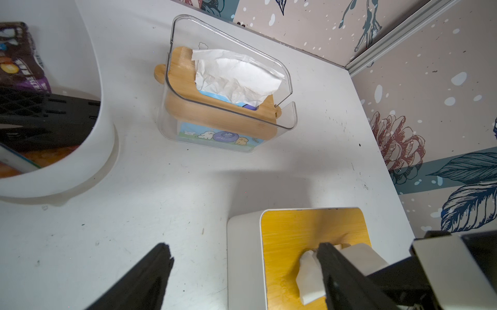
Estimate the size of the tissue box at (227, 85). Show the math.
Real size ≈ 18.4 cm
Edge pixels: (165, 75), (289, 95)
Size in the image = √((289 − 165)² + (95 − 75)²) = 126 px
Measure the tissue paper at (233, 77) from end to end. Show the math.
Real size ≈ 11.7 cm
Edge pixels: (195, 65), (275, 91)
Size in the image = √((275 − 195)² + (91 − 65)²) = 84 px
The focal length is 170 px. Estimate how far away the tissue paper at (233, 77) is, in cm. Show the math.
Depth = focal length × real size / size in the image = 170 × 11.7 / 84 = 23.7 cm
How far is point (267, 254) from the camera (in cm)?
18.1
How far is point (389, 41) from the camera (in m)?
0.643
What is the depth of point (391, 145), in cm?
66.4
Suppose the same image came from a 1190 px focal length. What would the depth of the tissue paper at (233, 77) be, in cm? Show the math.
Depth = focal length × real size / size in the image = 1190 × 11.7 / 84 = 165.8 cm
